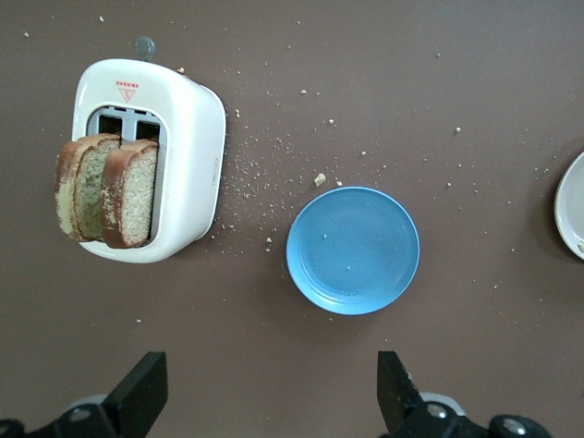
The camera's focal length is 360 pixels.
what is distance of pixel (81,331) to the camera
In mm, please.
603 mm
what is distance of pixel (564,103) to the camera
In mm, please.
501 mm
what is distance of pixel (454,351) to the camera
In mm, please.
577 mm
what is distance of pixel (43,276) to the camera
In mm, please.
588 mm
what is distance of pixel (357,284) to the camera
In mm, please.
558 mm
what is distance of pixel (264,393) to the camera
In mm, please.
608 mm
